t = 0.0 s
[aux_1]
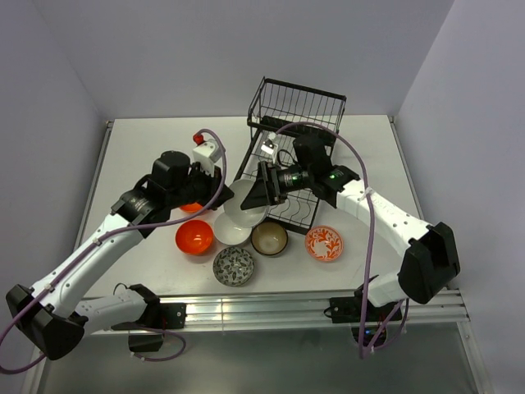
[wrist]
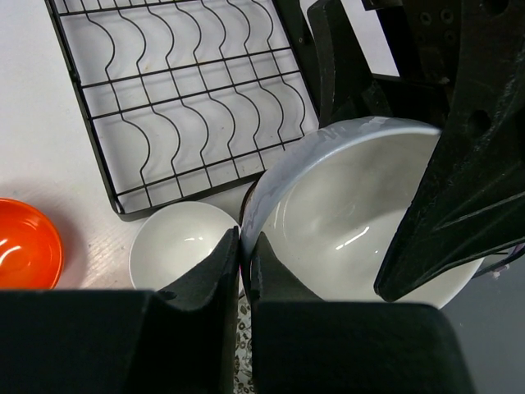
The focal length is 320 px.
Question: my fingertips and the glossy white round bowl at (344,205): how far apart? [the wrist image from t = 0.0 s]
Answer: 5.8 cm

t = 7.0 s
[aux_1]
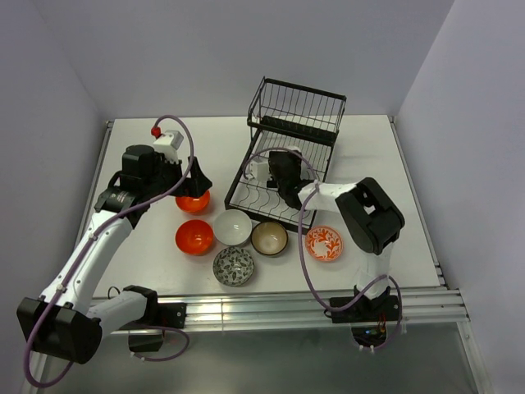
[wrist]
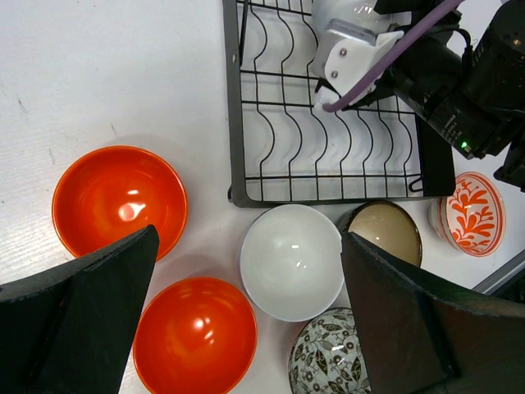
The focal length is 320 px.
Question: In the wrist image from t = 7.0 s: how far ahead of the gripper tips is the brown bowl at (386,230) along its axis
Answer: 15.2 cm

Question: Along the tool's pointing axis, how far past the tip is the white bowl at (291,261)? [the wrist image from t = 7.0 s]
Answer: 10.9 cm

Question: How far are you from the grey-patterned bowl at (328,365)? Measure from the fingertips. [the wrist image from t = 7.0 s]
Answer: 30.8 cm

